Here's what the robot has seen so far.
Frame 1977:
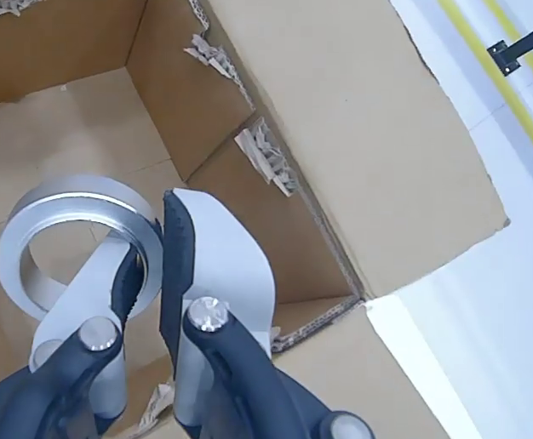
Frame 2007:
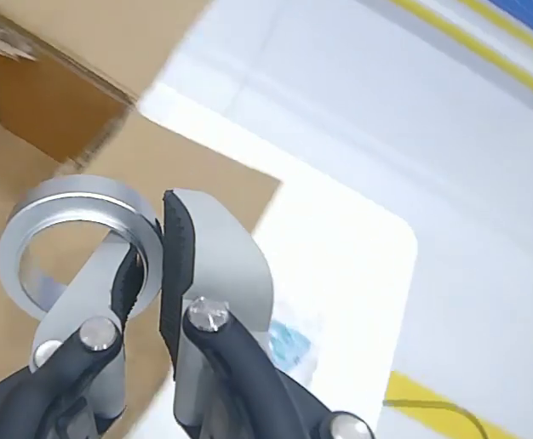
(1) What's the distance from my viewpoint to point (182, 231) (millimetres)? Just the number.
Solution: 105
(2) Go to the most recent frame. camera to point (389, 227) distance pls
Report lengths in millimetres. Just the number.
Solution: 554
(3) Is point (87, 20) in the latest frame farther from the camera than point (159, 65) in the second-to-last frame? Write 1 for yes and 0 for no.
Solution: 0
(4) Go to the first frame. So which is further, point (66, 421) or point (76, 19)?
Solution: point (76, 19)
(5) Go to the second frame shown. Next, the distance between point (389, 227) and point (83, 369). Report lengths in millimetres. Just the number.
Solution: 514
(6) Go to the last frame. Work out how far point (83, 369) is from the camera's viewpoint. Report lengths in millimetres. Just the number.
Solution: 75
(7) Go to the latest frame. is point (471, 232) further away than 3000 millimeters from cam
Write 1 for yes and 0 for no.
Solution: 0
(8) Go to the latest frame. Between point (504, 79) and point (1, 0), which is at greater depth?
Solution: point (504, 79)
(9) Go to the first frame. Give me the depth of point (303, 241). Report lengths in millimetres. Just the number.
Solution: 317
